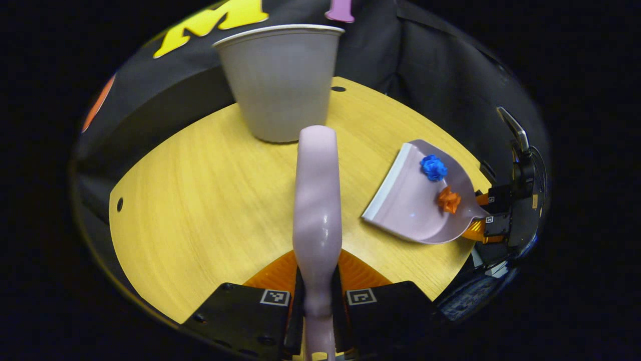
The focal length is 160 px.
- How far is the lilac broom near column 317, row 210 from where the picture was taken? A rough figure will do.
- 10 centimetres
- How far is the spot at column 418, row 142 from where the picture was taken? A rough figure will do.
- 26 centimetres
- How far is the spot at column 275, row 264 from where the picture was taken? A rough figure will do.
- 10 centimetres
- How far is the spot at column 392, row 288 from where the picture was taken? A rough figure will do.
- 6 centimetres
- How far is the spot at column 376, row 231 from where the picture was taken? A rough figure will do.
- 20 centimetres
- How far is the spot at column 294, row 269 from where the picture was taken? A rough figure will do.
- 10 centimetres
